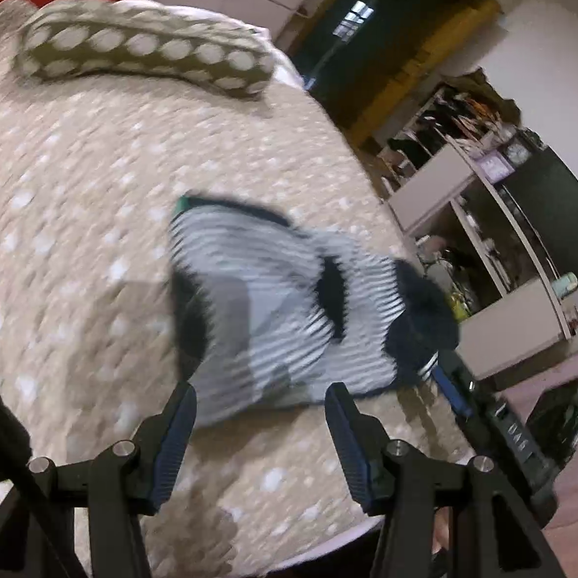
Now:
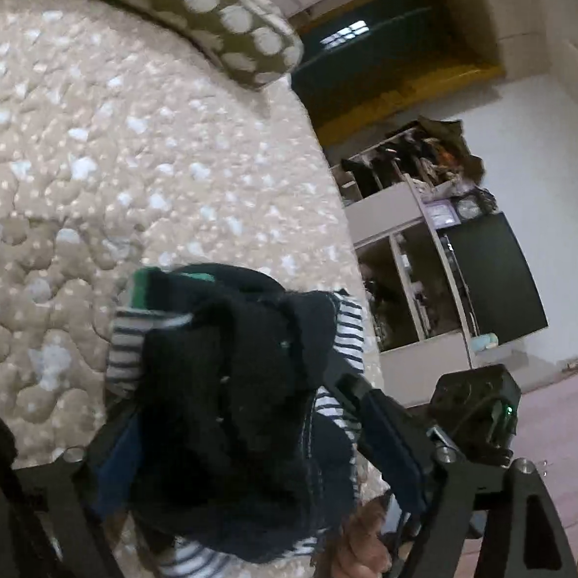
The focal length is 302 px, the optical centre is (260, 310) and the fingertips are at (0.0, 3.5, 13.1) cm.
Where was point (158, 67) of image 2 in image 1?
[166, 108]
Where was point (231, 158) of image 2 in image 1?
[238, 152]
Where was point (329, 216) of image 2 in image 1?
[340, 177]
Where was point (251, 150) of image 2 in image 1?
[255, 144]
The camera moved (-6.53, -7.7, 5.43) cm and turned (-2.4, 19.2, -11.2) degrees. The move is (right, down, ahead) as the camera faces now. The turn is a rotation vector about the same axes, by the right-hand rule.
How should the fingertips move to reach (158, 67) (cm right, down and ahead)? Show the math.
Match in image 1: (166, 108)
Lens distortion: too large to triangulate
Estimated depth ≈ 18.7 cm
Right of the camera ≈ -8.8 cm
Down from the camera ≈ -21.0 cm
From the fingertips = (right, down, depth) − fingertips = (-8.8, -21.0, 18.7) − (0.0, 3.5, 13.1) = (-8.8, -24.5, 5.6) cm
Between the fingers? no
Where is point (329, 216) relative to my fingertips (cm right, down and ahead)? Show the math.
Match in image 1: (340, 177)
Lens distortion: too large to triangulate
Estimated depth ≈ 34.0 cm
Right of the camera ≈ 8.2 cm
Down from the camera ≈ -11.1 cm
From the fingertips = (right, down, depth) − fingertips = (8.2, -11.1, 34.0) − (0.0, 3.5, 13.1) = (8.2, -14.6, 20.9) cm
Between the fingers? no
